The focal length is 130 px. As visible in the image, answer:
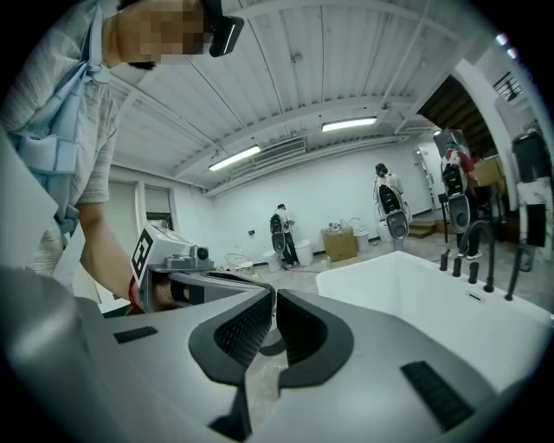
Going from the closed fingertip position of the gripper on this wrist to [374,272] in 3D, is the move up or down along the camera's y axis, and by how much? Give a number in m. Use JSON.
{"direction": "down", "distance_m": 0.311}

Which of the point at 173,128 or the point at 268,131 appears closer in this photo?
the point at 173,128

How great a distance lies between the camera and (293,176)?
3.48m

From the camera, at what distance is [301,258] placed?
9.203ft

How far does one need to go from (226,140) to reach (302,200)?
2.32 m

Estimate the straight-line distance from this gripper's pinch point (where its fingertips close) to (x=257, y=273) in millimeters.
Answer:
3227

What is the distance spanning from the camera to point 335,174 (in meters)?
3.21

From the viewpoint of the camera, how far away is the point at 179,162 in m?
2.35

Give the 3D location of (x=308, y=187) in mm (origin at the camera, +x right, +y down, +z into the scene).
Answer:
(947, -1041, 3401)

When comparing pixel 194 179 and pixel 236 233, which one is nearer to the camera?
pixel 194 179

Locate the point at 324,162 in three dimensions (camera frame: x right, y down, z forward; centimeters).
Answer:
(139.3, -175.2, 326.7)

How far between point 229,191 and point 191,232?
171.1 cm

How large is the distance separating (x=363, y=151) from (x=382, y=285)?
12.336 feet

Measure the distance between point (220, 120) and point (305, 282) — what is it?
3.03 metres

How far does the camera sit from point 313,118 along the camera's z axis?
6.907 feet

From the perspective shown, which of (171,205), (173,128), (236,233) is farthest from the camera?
(236,233)

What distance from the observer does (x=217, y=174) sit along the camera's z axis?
342.1cm

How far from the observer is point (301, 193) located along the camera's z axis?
3453 mm

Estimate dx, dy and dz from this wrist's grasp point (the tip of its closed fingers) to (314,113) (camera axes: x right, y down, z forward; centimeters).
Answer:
(70.7, -196.4, 167.0)

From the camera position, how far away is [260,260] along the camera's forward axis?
3.82 m

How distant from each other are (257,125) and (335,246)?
2.75 meters

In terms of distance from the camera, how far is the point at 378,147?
9.353 ft

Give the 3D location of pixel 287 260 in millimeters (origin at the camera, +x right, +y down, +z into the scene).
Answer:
(338, 817, 3044)

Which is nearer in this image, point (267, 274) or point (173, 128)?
point (173, 128)

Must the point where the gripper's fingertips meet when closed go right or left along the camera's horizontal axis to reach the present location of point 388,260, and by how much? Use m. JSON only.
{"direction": "right", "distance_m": 0.913}

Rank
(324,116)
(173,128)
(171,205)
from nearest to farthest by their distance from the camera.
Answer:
(173,128), (324,116), (171,205)

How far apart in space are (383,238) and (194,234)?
15.812ft
